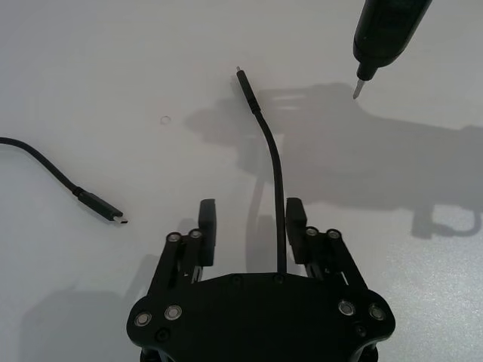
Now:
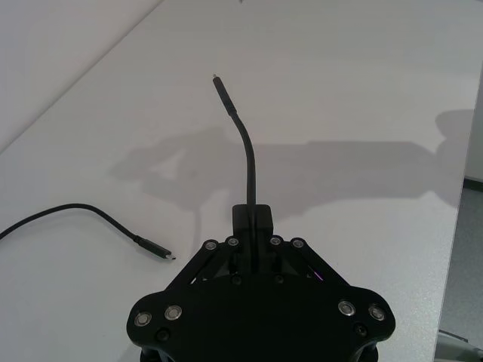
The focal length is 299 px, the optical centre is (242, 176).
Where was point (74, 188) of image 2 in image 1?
[4, 112]
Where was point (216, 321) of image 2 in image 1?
on the gripper
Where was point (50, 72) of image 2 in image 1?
out of view
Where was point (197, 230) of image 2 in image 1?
[161, 186]
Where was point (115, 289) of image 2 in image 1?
[41, 257]
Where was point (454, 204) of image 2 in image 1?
out of view
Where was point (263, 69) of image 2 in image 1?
out of view
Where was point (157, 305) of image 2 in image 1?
on the gripper
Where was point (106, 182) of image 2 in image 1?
[48, 110]
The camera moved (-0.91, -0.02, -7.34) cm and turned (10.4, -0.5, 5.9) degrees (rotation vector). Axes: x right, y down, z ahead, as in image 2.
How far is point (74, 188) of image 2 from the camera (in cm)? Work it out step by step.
Match in image 1: (4, 112)
Lens distortion: small
With the camera's turn undone = (4, 112) rotated by (-10.4, 0.5, -5.9) degrees = (9, 191)
Disparity in x = 9 - 74 = -65 px
Pixels from centre = 9 - 242 = -233 px
Depth = (focal length * move right - pixels from centre * move ahead) / disparity = (299 * (-0.91) - (-233) * (-7.34)) / (-65) = (-272.09 - 1710.22) / (-65) = -1982.31 / (-65) = 30.5 cm
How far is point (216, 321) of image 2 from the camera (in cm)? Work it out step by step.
Match in image 1: it moves with the camera, so can't triangulate
Estimated depth ~ 9.5 cm
